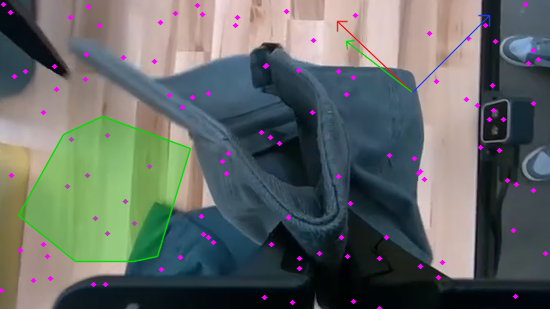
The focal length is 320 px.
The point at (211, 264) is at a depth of 33 cm.
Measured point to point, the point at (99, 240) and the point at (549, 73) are 145 cm apart.
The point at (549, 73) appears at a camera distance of 111 cm.
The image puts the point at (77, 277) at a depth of 40 cm.
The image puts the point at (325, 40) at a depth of 38 cm.
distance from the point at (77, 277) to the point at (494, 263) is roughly 49 cm
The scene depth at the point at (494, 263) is 35 cm.
